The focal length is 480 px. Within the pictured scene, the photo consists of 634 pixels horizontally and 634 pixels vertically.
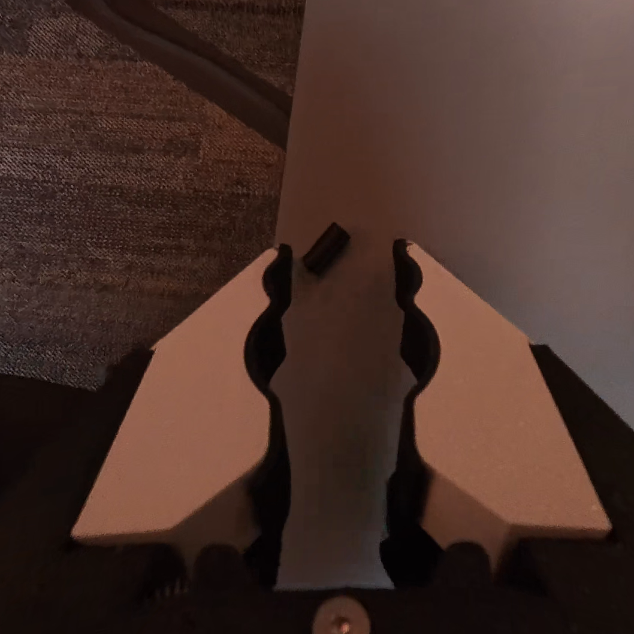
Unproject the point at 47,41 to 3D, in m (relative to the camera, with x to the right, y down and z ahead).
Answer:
(-0.533, -0.560, 0.983)

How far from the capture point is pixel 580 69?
152mm

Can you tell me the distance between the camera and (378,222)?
0.157 metres

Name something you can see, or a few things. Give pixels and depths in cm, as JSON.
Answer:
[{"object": "grey worktop", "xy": [583, 29], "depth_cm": 15.3}]

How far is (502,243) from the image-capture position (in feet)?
0.495

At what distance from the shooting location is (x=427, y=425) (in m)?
0.078

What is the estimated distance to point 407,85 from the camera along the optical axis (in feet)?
0.523

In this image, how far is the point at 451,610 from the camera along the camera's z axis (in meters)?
0.052

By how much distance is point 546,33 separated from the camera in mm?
155

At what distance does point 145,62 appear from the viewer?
3.128 feet

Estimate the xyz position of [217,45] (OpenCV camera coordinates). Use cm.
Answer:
(-18.9, -54.0, 93.8)
